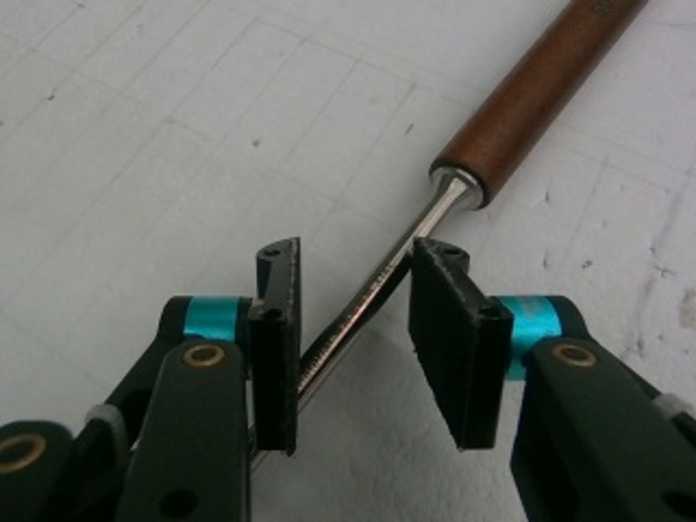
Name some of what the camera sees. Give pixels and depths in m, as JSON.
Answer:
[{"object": "handle", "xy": [542, 92], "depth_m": 0.125}, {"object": "shank", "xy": [379, 286], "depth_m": 0.097}]

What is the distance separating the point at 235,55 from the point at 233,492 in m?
0.14

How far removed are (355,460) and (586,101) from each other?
4.71 inches

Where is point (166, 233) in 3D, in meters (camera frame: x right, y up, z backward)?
(-0.048, 0.007, -0.121)

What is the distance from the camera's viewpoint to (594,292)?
0.12 m

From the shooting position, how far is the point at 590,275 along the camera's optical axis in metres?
0.12

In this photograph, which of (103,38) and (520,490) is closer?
(520,490)

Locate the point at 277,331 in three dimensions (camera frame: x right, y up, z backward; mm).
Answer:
(-10, -10, -68)

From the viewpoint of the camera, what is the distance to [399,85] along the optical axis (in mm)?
144

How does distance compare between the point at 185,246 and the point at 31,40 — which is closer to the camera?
the point at 185,246

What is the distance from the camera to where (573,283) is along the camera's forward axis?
4.74 inches

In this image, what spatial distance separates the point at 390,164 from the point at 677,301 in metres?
0.08

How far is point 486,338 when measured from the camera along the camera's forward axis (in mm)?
70

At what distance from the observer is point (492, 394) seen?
73 millimetres

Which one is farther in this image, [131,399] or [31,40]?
[31,40]

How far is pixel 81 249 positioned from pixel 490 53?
0.13m

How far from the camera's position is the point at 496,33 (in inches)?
6.04

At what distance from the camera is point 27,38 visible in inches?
5.82
